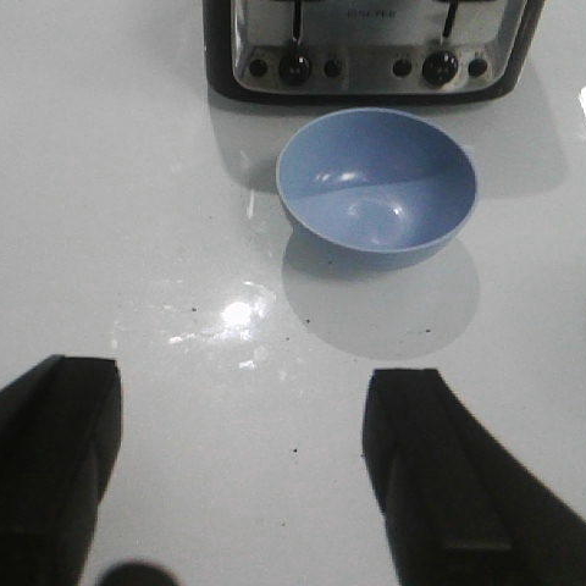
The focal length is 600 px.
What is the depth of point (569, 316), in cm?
39.9
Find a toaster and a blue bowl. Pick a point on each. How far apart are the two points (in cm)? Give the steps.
Toaster: pixel (283, 51), depth ≈ 48.1 cm
Blue bowl: pixel (374, 180), depth ≈ 46.5 cm
Difference across the image ≈ 12.6 cm
Depth difference = 48.1 - 46.5 = 1.6 cm
Straight-line distance = sqrt(difference across the image^2 + depth difference^2) = sqrt(12.6^2 + 1.6^2) = 12.7 cm
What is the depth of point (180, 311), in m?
0.41
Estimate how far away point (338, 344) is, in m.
0.39
